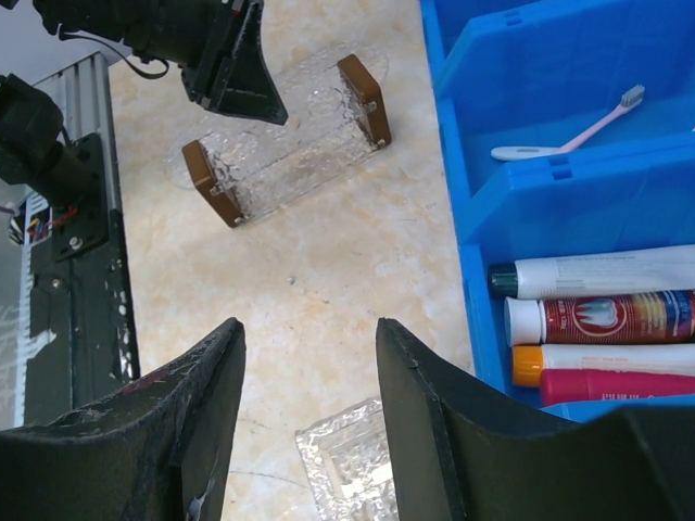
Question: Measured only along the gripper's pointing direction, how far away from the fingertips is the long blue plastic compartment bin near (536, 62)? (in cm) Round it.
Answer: That'd be 29cm.

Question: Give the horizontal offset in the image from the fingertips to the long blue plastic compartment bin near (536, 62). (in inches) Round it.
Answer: 7in to the right.

